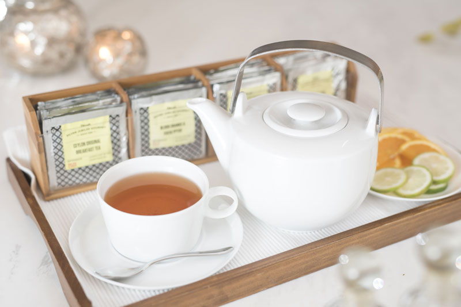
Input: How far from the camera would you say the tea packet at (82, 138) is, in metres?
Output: About 0.829 metres.
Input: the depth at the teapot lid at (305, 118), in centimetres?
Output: About 73.2 centimetres.
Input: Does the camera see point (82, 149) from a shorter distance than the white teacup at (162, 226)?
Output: Nope.
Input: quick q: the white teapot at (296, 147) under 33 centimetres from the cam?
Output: Nope.
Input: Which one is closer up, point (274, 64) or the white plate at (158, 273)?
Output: The white plate at (158, 273).
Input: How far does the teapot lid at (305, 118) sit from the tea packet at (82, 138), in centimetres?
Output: About 24.8 centimetres.
